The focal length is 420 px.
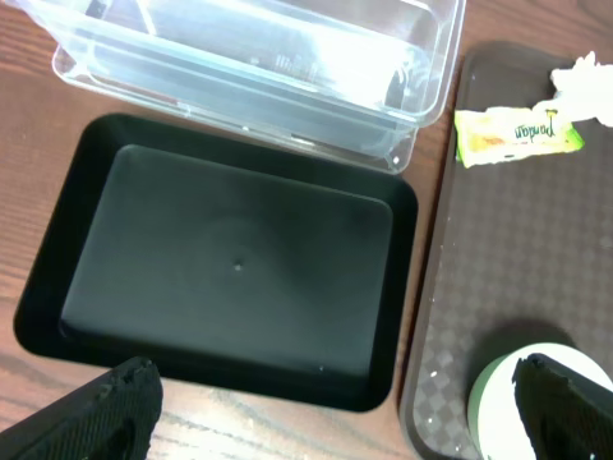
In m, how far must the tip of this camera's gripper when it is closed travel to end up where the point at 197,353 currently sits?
0.26

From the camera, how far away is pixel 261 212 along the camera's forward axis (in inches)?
14.23

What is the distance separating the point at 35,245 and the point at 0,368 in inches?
3.69

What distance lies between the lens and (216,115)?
0.37m

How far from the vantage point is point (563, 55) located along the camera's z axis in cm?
42.7

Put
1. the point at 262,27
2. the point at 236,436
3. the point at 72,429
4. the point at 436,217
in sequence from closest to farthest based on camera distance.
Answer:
the point at 72,429
the point at 236,436
the point at 436,217
the point at 262,27

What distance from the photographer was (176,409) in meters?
0.32

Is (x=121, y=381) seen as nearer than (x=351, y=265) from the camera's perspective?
Yes

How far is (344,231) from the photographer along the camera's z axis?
36.2cm

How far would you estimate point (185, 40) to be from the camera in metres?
0.39

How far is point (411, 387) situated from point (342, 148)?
21.3 cm

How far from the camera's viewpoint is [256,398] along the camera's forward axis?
1.076ft

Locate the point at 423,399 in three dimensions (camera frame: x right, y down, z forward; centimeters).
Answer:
(9.6, 13.9, 33.4)

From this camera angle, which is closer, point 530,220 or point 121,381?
point 121,381

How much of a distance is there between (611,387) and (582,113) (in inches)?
10.10

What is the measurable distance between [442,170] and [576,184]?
0.14m

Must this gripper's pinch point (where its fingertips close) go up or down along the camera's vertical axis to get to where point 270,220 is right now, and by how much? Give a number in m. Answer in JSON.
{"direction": "up", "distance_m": 0.042}

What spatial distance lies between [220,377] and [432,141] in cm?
28.1

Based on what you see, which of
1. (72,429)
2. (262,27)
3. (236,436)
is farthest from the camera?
(262,27)

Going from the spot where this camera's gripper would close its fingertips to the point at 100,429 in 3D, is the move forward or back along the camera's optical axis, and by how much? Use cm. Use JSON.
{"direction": "back", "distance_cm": 2.0}

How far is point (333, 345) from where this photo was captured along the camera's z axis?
0.34 metres

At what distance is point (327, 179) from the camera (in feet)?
1.19

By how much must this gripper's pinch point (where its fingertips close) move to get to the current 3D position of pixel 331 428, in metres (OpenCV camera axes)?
(0.014, 0.123, 0.231)

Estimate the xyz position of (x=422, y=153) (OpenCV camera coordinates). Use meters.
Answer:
(0.110, -0.072, 0.387)

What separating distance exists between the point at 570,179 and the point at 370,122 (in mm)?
232

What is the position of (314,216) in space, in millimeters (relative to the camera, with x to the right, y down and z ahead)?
(8, -12, 364)

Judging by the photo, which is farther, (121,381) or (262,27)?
(262,27)
